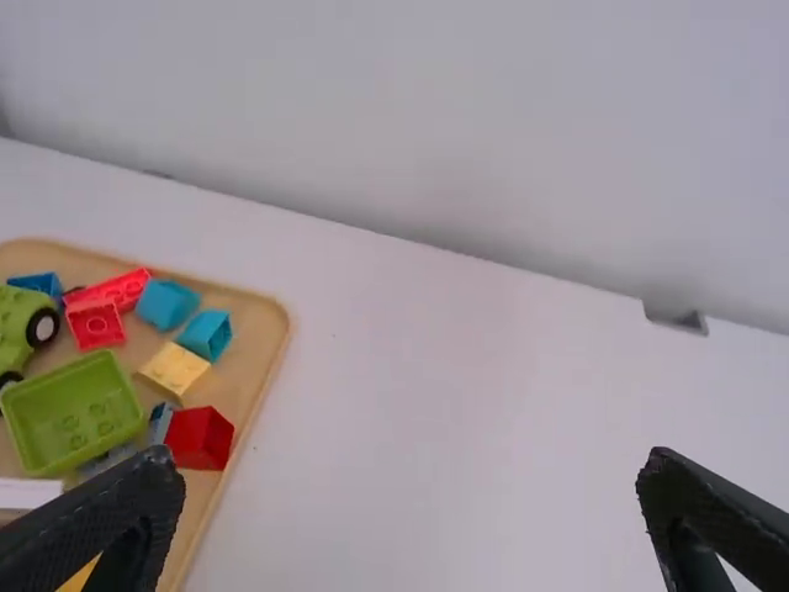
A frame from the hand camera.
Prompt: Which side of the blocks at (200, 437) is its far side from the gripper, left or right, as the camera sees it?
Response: left

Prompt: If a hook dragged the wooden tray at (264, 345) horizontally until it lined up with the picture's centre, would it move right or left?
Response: right

